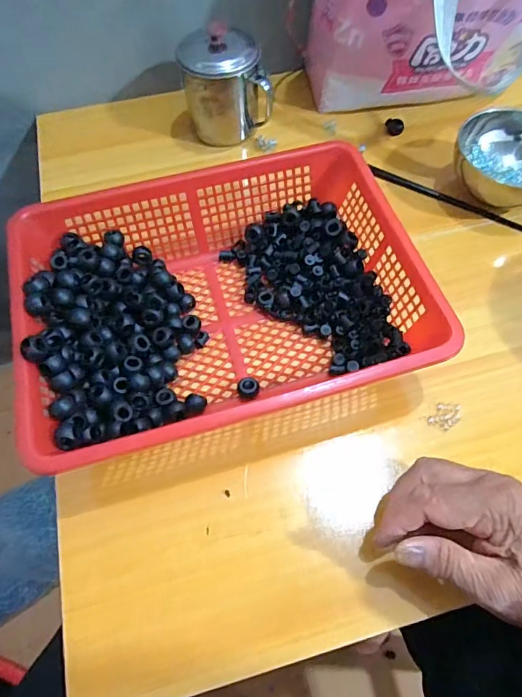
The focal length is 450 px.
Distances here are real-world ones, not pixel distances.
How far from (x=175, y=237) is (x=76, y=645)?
325mm

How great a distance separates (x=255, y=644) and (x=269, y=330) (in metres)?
0.232

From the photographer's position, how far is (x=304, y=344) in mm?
393

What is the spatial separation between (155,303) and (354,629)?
0.278 metres

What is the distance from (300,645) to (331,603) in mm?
31

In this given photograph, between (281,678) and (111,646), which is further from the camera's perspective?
(281,678)

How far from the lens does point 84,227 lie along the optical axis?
1.288 ft

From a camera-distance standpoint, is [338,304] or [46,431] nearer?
[46,431]

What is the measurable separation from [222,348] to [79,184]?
0.269 m

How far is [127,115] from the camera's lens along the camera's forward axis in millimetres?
548

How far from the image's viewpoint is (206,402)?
0.360 metres

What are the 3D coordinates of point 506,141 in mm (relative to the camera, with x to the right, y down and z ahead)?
(241, -203, 446)

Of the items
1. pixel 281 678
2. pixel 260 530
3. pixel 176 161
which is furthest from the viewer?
pixel 281 678

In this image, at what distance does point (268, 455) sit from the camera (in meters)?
0.350

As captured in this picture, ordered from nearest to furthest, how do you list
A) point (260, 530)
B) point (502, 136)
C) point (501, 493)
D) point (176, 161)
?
point (501, 493) → point (260, 530) → point (502, 136) → point (176, 161)

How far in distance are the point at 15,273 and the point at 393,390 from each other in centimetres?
30.7

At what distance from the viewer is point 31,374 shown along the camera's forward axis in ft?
1.006

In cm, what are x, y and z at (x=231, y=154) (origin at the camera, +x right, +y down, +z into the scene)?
(-3.4, -22.3, 52.3)

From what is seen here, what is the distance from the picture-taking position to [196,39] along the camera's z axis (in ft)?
1.518

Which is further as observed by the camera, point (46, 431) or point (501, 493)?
point (46, 431)

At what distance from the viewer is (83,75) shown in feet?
1.735

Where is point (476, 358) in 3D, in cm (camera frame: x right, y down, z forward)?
(18.3, 0.9, 38.6)

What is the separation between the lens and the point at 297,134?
51.9 centimetres
